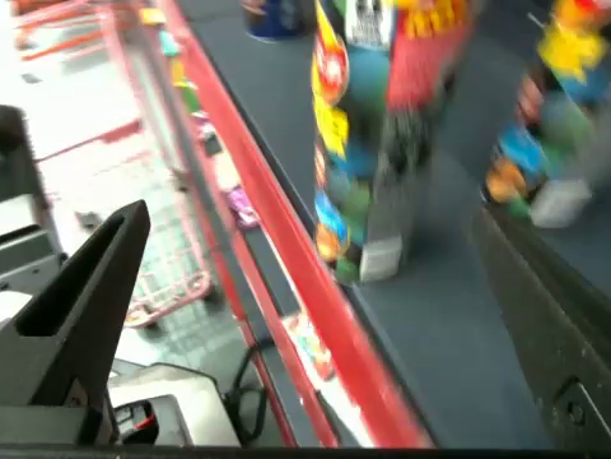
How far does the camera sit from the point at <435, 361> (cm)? Roughly 25.3 centimeters
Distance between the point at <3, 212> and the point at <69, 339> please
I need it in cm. Roughly 47.6 centimeters
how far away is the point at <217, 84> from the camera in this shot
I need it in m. Roughly 0.439 meters
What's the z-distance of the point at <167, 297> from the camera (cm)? Roughly 128.7 centimeters
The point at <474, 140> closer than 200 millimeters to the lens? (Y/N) N
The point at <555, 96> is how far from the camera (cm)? Roughly 23.8 centimeters
